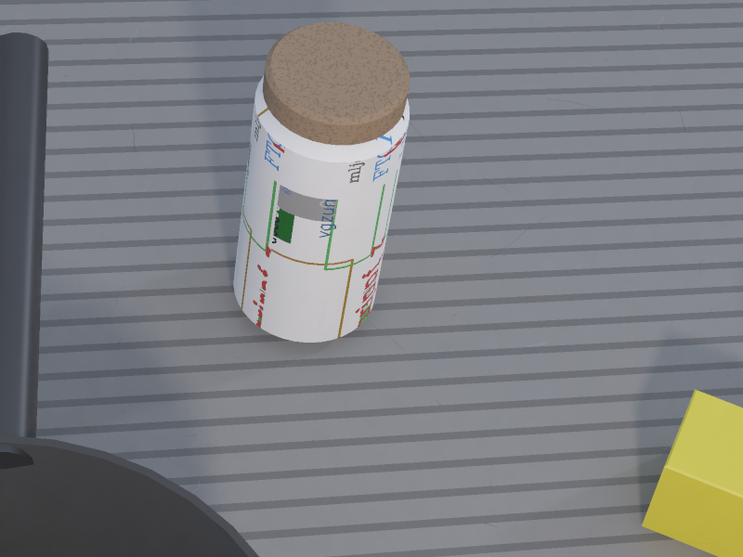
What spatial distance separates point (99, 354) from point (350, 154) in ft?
0.49

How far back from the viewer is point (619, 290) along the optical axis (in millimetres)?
978

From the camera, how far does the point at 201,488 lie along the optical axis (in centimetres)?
88.3

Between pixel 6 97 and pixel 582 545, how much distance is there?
287mm

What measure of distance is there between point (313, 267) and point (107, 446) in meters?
0.11

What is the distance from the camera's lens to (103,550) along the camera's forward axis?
2.576 ft

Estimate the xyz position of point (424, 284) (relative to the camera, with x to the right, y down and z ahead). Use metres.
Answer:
(0.023, 0.003, 0.967)

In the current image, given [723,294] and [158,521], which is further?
[723,294]

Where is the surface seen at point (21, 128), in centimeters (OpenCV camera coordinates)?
(-12.7, -5.5, 80.9)

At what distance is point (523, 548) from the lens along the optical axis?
884 millimetres

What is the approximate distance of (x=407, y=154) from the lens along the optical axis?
1016 mm

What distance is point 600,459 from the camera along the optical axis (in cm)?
91.7

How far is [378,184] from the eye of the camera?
86.7 centimetres

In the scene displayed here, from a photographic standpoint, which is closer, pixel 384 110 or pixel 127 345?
pixel 384 110

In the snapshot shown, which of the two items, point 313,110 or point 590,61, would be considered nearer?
point 313,110

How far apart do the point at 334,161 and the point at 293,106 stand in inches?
1.07

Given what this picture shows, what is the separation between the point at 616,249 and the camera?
994mm
